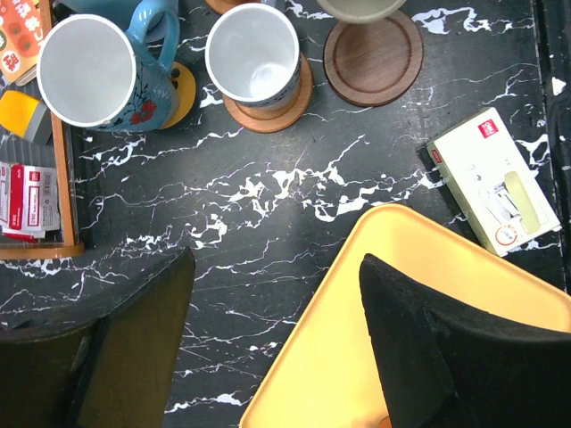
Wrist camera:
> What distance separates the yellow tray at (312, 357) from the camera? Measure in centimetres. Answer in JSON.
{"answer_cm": 35.9}
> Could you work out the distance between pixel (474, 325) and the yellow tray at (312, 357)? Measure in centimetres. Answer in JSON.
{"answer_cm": 31.2}
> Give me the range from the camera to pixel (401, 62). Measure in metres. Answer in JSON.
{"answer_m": 0.314}
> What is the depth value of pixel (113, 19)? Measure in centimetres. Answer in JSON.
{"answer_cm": 30.3}
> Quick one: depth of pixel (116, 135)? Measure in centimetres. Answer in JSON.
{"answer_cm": 37.3}
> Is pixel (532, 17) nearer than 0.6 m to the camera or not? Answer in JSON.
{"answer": true}
